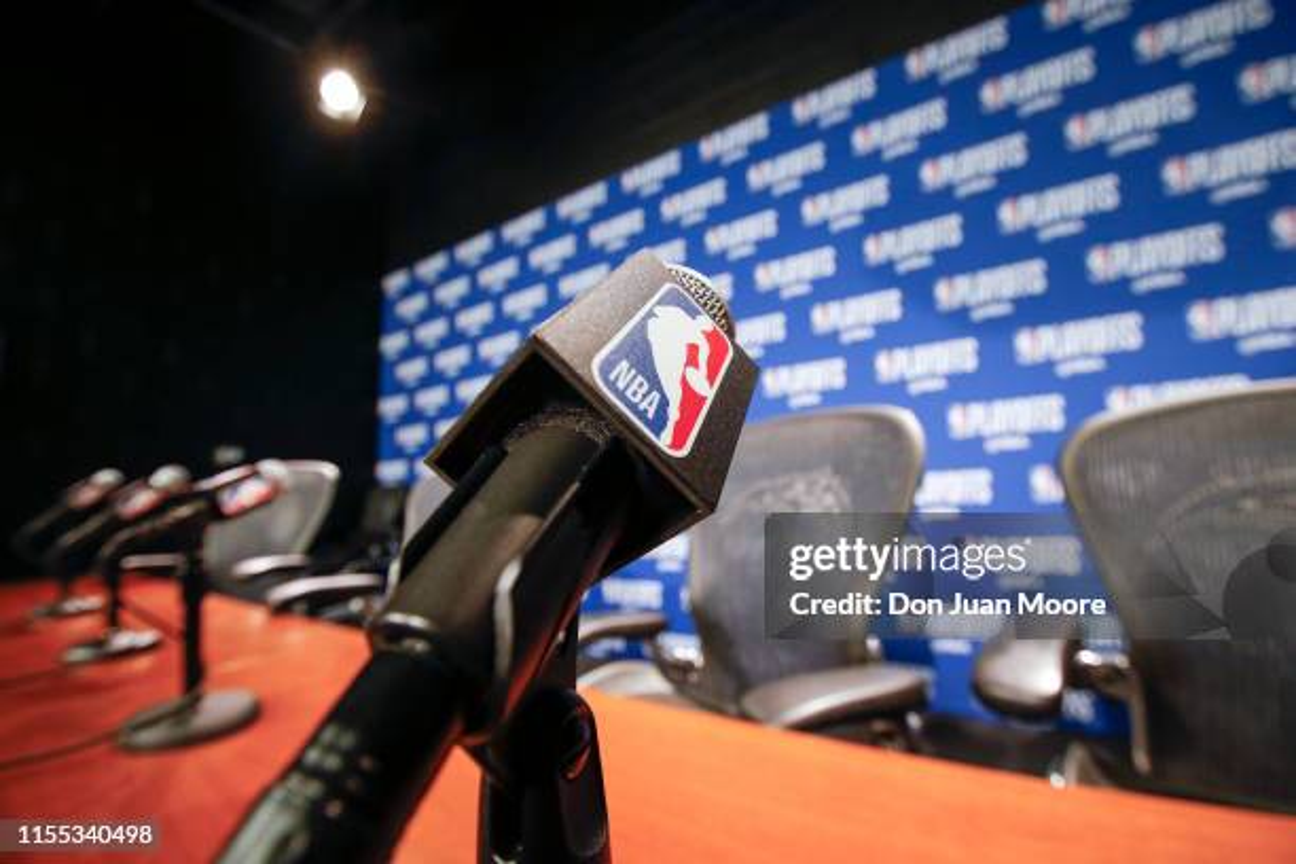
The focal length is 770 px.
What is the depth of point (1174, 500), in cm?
100.8
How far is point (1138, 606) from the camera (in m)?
1.02
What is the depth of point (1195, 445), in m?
1.00
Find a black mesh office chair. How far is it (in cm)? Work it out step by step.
Location: (1182, 598)
Endpoints: (1170, 788), (1195, 399)
Span in the image = √((1195 - 1170)² + (788 - 399)²) = 390 px
True span ≈ 50.0 cm
Depth = focal length · true span / span in the image = 770 · 50.0 / 390 = 98.7 cm
